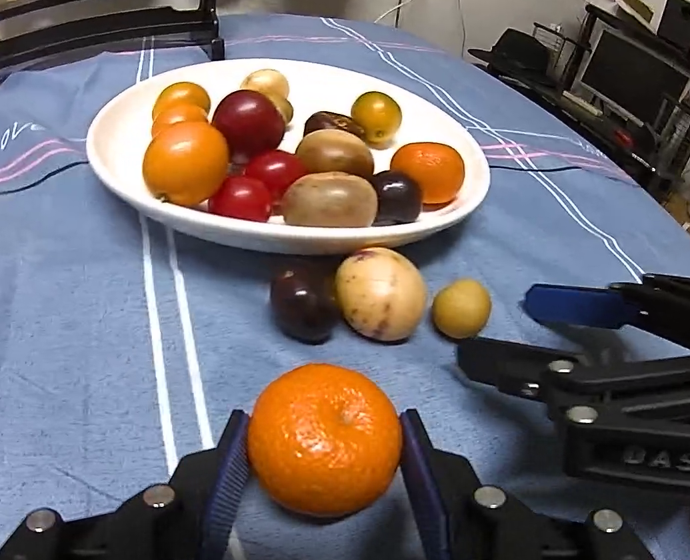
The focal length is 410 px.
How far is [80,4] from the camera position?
0.74 meters

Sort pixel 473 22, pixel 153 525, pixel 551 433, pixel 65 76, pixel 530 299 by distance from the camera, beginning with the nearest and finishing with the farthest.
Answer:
pixel 153 525
pixel 551 433
pixel 530 299
pixel 65 76
pixel 473 22

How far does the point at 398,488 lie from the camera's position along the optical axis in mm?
125

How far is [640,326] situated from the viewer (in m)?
0.15

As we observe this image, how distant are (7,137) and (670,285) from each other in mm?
449

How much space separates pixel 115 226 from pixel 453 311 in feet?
0.56

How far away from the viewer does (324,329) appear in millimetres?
158

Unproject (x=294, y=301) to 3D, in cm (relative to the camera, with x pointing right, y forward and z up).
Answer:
(-1.9, 15.4, -0.8)

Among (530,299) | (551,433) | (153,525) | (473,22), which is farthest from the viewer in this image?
(473,22)

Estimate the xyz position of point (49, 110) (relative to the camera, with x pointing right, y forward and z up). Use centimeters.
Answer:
(-26.5, 27.8, 16.3)

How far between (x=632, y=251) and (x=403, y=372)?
0.26 metres

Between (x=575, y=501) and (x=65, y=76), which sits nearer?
(x=575, y=501)

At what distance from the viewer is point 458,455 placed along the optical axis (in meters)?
0.09

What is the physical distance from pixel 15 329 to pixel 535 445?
0.738 feet

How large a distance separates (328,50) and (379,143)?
0.900 feet

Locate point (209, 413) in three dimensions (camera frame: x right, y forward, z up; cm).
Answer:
(-4.7, 13.3, -4.6)

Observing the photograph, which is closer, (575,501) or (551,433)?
(575,501)

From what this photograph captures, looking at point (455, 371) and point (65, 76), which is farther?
point (65, 76)

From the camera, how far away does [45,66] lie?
380 millimetres

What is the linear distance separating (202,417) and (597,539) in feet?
0.41

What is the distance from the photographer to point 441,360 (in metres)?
0.17

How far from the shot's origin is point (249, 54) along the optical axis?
451 millimetres

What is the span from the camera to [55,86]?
1.048 ft
